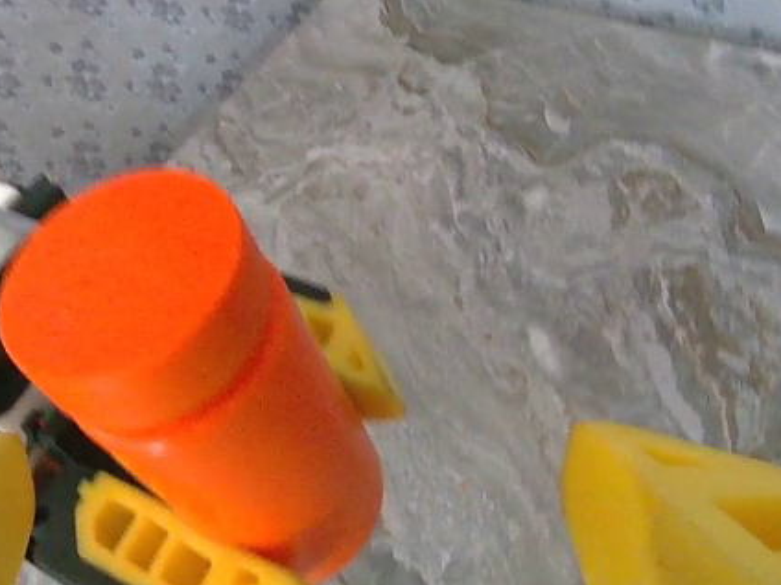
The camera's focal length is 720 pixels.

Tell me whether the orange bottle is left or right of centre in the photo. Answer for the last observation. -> left
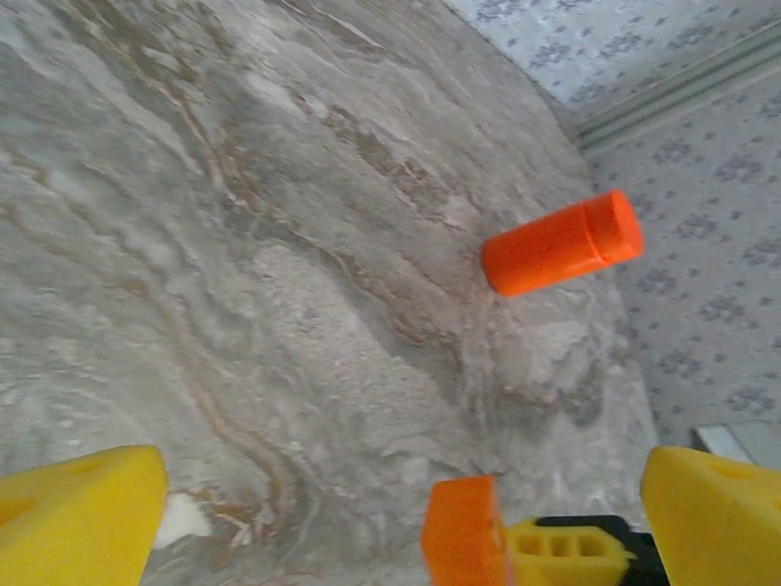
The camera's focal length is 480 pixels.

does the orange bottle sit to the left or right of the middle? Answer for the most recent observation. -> right
